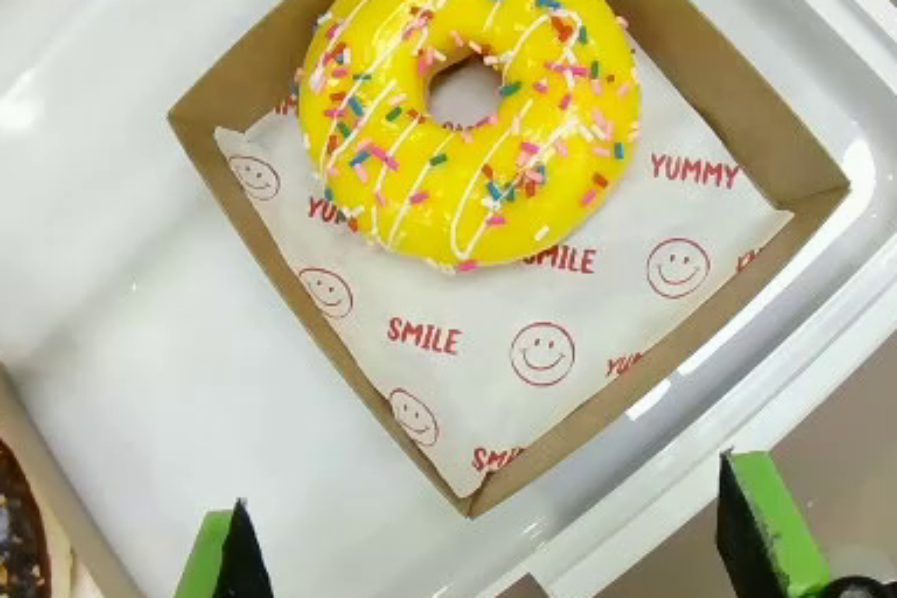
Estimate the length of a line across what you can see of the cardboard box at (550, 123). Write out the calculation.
Physical size ≈ 13.5 cm
Edge pixels: (310, 331), (690, 3)
Size in the image = √((690 − 310)² + (331 − 3)²) = 502 px
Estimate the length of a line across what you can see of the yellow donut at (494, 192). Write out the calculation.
Physical size ≈ 9.1 cm
Edge pixels: (315, 32), (622, 170)
Size in the image = √((622 − 315)² + (170 − 32)²) = 337 px
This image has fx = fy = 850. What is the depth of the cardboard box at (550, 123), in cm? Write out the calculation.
Depth = focal length × physical size ÷ size in the image = 850 × 13.5 ÷ 502 = 22.9 cm
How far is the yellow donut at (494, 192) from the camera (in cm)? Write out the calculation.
Depth = focal length × physical size ÷ size in the image = 850 × 9.1 ÷ 337 = 23.0 cm
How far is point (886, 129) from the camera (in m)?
0.22
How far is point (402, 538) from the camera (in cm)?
23.5
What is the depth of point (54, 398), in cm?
26.0
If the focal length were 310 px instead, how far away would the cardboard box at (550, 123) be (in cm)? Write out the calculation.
Depth = focal length × physical size ÷ size in the image = 310 × 13.5 ÷ 502 = 8.3 cm
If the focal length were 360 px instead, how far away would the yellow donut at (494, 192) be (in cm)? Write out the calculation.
Depth = focal length × physical size ÷ size in the image = 360 × 9.1 ÷ 337 = 9.7 cm
